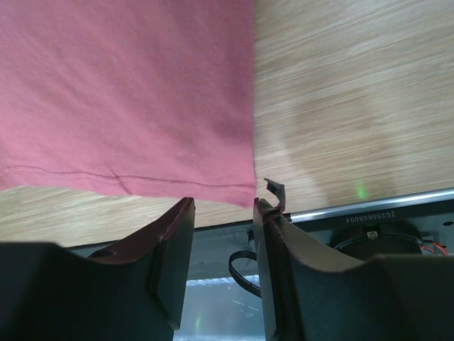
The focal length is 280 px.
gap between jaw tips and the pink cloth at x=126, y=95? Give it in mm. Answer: 77 mm
